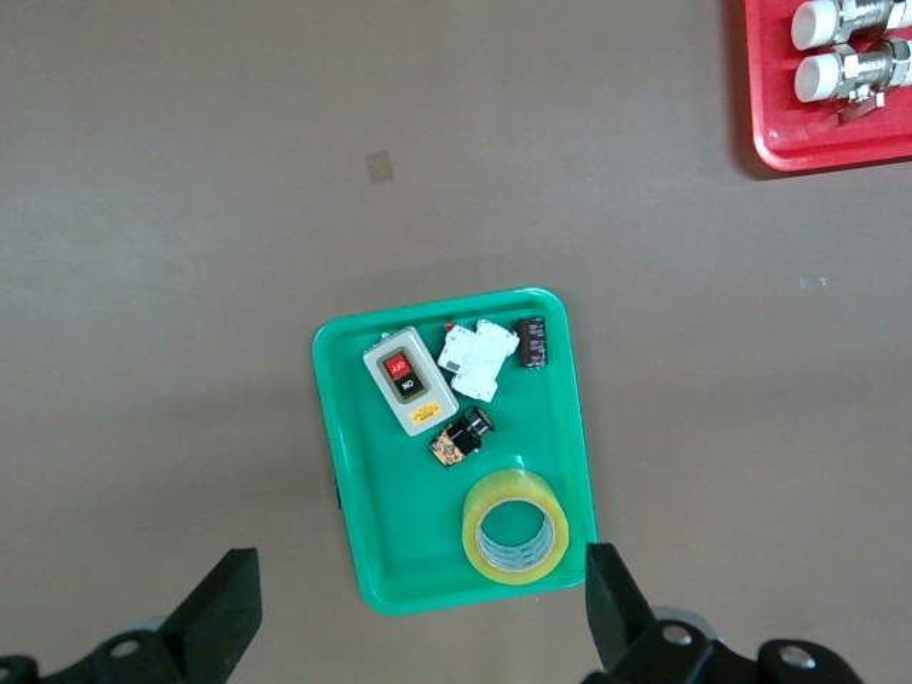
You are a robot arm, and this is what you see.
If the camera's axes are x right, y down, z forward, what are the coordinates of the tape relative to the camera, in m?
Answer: 0.051, 0.230, 0.588
